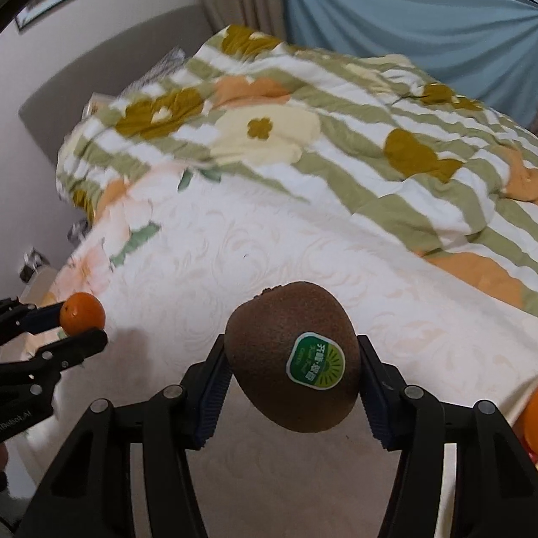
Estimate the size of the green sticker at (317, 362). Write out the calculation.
Physical size ≈ 1.8 cm
Edge pixels: (308, 387), (327, 337)
Size in pixels = √((327 − 308)² + (387 − 337)²) = 53 px
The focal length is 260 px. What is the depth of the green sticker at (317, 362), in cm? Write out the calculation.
Distance = focal length × physical size ÷ size in pixels = 260 × 1.8 ÷ 53 = 8.8 cm
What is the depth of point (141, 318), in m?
0.204
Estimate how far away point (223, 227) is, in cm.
23.6
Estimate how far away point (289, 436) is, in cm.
15.4
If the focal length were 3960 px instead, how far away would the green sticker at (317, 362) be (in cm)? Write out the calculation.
Distance = focal length × physical size ÷ size in pixels = 3960 × 1.8 ÷ 53 = 134.5 cm
